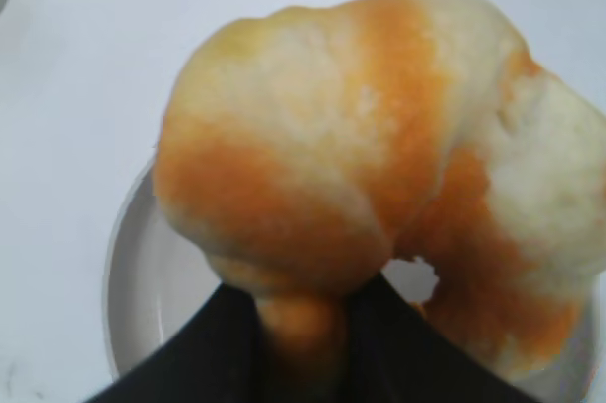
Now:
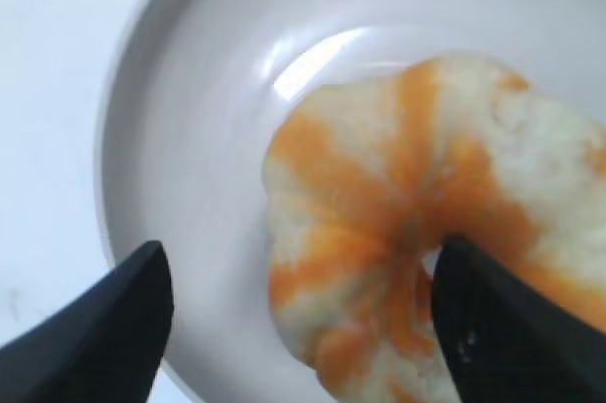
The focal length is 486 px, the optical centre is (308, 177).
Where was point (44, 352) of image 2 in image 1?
on the gripper
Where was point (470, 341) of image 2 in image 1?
on the gripper
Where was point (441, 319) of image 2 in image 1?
on the gripper
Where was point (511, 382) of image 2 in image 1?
on the gripper
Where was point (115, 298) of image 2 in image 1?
on the gripper
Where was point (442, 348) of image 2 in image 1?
on the gripper
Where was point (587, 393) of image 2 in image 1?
on the gripper
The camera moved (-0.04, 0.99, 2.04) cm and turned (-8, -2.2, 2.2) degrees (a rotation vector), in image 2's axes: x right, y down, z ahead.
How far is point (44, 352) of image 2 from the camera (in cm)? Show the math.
In image 1: it moves with the camera, so can't triangulate
Depth by eye ≈ 7.4 cm
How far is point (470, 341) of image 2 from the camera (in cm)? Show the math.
In image 1: it moves with the camera, so can't triangulate
Depth by eye ≈ 9.9 cm
